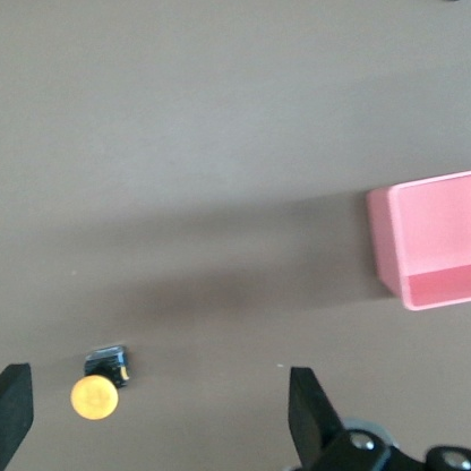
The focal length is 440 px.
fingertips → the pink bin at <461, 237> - 390 millimetres
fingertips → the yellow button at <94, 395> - 235 millimetres
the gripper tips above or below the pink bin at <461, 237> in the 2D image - below
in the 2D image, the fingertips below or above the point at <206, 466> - above
